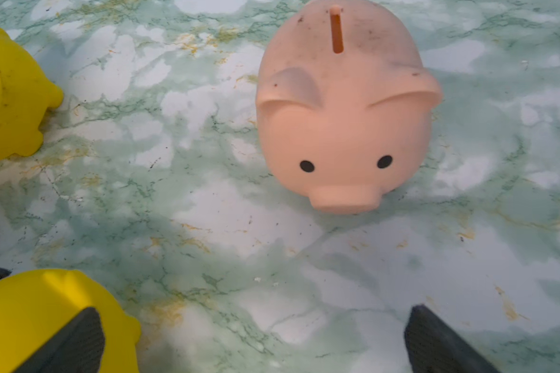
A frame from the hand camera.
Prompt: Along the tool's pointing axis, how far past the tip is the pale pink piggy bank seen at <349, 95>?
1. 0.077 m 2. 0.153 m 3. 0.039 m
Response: 1

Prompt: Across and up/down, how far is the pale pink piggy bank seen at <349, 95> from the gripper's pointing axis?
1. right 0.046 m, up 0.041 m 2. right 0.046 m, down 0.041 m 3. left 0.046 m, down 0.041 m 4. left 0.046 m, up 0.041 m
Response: 1

